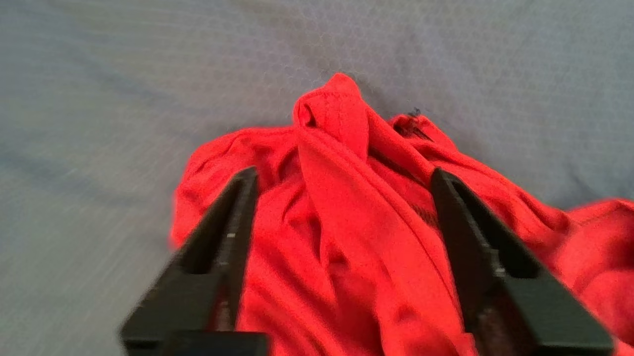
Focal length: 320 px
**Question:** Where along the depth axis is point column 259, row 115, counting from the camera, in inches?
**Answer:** 7 in

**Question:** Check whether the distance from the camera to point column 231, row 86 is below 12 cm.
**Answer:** no

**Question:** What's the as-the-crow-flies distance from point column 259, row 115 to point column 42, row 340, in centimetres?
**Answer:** 16 cm

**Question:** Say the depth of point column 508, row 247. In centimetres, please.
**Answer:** 8 cm

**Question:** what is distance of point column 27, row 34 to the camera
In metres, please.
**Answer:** 0.17 m

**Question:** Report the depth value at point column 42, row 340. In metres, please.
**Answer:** 0.16 m

